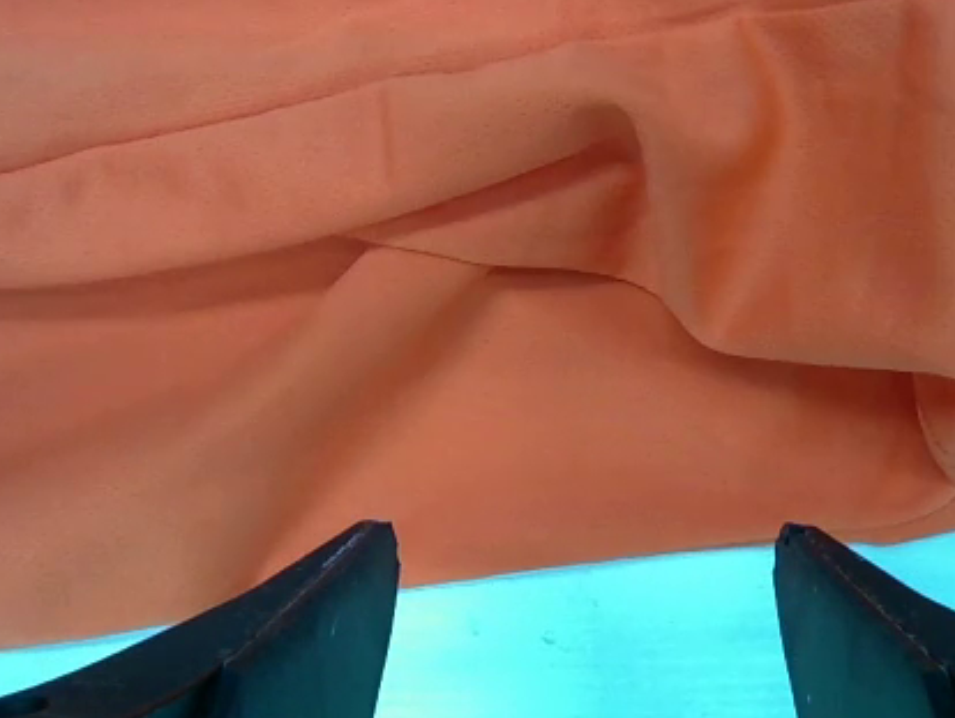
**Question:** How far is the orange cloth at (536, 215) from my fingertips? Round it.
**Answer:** 7 cm

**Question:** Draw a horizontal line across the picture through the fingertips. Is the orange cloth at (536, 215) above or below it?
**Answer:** above

